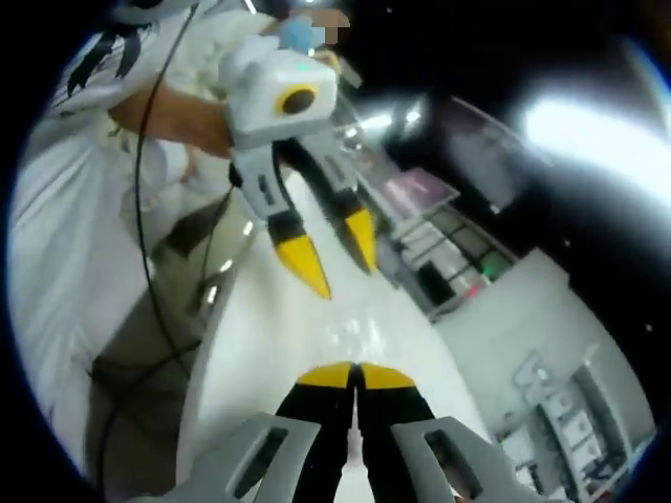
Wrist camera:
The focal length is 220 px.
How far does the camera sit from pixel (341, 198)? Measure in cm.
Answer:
Approx. 16.6 cm.
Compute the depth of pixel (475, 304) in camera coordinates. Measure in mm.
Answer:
Approx. 2607 mm.
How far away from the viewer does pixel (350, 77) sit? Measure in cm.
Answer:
Approx. 331.6 cm.
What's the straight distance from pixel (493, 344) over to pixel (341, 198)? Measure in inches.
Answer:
Approx. 115.7 in.
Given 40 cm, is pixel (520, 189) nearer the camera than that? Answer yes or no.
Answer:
No.
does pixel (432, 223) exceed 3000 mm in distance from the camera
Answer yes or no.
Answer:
Yes.
